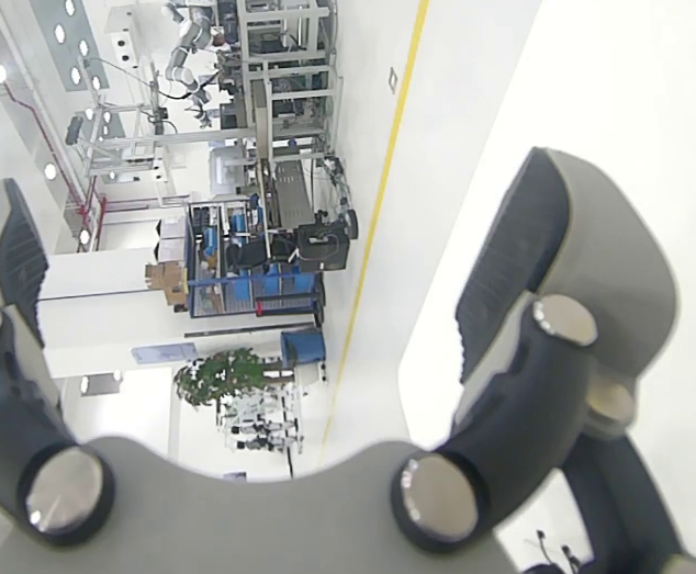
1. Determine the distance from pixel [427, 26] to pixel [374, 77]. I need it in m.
0.88
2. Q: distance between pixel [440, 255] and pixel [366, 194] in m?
1.28
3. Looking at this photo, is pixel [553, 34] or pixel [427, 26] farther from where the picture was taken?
pixel [427, 26]
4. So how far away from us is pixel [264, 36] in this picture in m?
3.83
